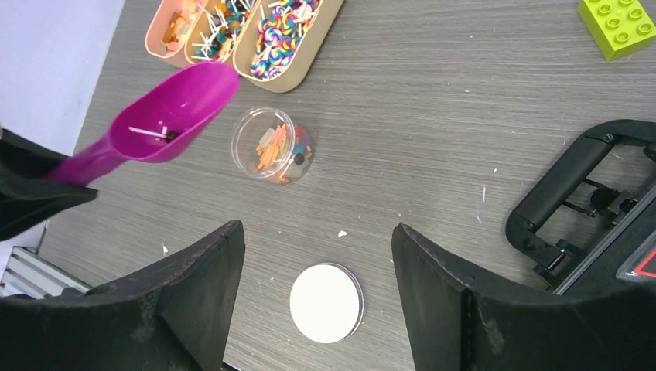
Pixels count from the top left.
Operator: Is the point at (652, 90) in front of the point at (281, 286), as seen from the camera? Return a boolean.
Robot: true
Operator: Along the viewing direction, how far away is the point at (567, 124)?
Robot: 308 millimeters
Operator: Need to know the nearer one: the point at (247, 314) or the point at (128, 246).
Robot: the point at (247, 314)
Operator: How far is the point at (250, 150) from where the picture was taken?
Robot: 424 millimeters
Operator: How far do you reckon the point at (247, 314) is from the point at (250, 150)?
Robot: 204 millimeters
